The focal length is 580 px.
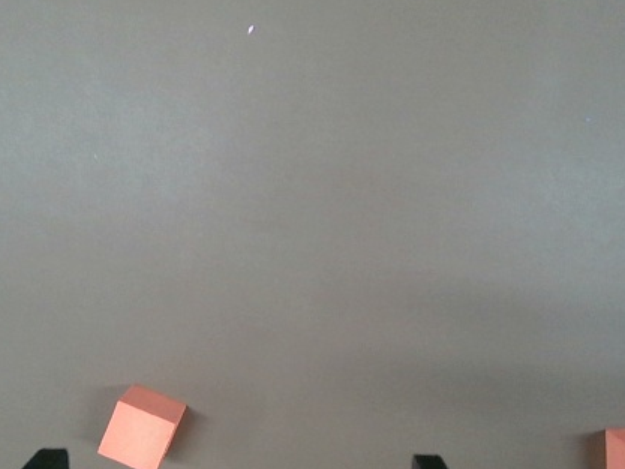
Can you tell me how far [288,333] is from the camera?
0.617m

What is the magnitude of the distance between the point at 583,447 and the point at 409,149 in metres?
0.375

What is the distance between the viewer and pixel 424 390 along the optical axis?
62.5 centimetres

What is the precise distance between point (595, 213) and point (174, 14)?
48.2cm

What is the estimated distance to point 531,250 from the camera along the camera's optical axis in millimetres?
622

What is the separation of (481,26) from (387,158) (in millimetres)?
162

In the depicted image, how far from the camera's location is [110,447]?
55.8 centimetres

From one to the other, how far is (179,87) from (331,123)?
162 millimetres

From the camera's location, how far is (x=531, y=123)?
0.616 meters

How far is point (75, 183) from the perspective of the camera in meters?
0.602

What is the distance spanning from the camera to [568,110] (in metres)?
0.617

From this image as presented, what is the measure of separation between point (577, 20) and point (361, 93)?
0.229 meters

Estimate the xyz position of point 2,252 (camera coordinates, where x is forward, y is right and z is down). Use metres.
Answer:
(0.602, -0.333, 0.019)

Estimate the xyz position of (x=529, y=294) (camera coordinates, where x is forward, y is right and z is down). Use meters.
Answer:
(0.624, 0.229, 0.064)

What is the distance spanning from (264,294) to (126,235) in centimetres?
15.9

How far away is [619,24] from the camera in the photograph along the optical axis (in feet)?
2.016

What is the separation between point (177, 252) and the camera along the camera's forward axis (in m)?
0.609

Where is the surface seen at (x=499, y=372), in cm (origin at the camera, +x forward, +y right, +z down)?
(62.7, 20.0, 14.8)
